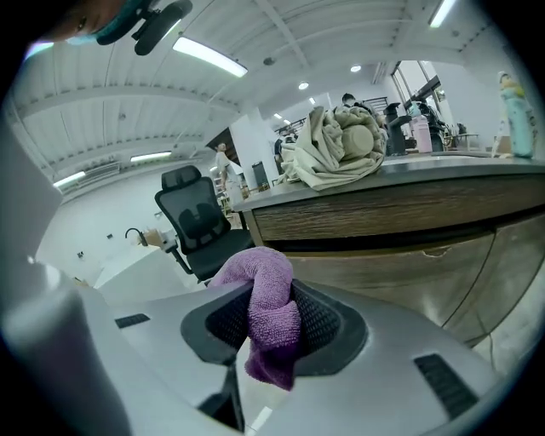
Operator: Okay, the purple cloth at 266,313 versus the spot at 236,108: which one's closer to the camera?
A: the spot at 236,108
B: the purple cloth at 266,313
Robot: B
Operator: Would the spot at 265,223 be more than 11 cm from the camera in this shot?
A: Yes
B: No
Robot: A
Operator: How much distance separates the camera from the spot at 163,188?
A: 40.2 cm
B: 19.1 cm
C: 84.6 cm
D: 9.1 cm
Robot: C
